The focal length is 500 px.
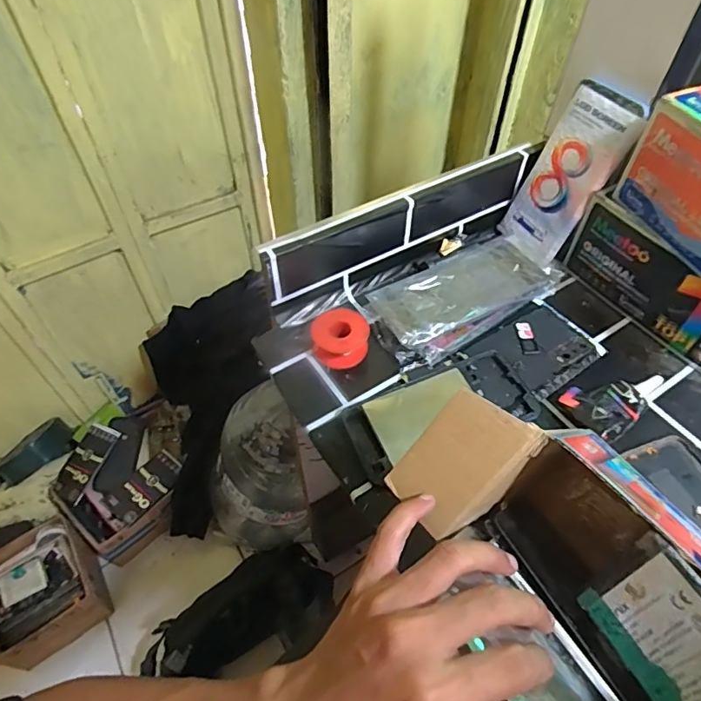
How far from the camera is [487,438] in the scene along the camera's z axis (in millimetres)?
279

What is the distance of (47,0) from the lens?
2.263ft

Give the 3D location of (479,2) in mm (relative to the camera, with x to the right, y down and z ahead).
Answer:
(220, -597, 842)

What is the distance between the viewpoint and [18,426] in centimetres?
109.3

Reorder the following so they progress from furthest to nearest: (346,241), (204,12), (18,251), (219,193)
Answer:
(219,193)
(18,251)
(204,12)
(346,241)

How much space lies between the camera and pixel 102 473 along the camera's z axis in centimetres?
106.4

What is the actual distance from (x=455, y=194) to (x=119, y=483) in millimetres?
929

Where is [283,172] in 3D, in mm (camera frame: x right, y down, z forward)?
(-141, -374, 1030)

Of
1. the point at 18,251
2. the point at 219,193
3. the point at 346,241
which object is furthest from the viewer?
the point at 219,193

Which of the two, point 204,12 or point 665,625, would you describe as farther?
point 204,12

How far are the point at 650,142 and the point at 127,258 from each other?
2.941 ft

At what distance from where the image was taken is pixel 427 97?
0.924 m

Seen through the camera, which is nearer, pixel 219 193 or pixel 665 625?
pixel 665 625

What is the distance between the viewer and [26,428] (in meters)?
1.105

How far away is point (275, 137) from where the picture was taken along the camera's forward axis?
971 mm

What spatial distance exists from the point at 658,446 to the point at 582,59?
367mm

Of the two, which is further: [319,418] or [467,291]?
[467,291]

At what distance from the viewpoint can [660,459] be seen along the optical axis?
1.358 ft

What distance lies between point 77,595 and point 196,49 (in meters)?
1.020

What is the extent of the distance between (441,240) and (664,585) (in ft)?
1.292

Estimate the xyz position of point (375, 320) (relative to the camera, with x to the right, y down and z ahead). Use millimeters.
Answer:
(25, -31, 502)

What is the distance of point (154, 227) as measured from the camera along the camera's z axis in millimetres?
968

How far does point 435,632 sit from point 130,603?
1.051m
